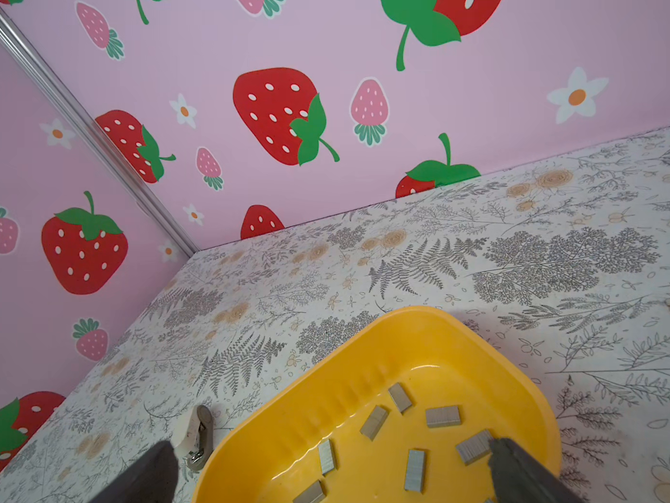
Measured at the fingertips, my distance to the yellow tray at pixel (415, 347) is 22.1 cm.
